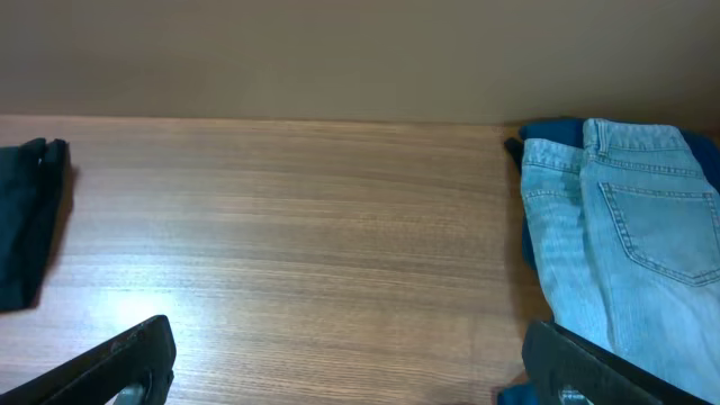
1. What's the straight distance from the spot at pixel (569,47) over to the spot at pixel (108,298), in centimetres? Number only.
64.3
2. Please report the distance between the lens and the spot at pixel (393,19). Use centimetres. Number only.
39.6
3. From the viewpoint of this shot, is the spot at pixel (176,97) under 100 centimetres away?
Yes
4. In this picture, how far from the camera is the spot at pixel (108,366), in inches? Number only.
2.7
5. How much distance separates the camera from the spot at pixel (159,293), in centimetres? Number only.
46.7
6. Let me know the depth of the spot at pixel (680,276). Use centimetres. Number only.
39.0
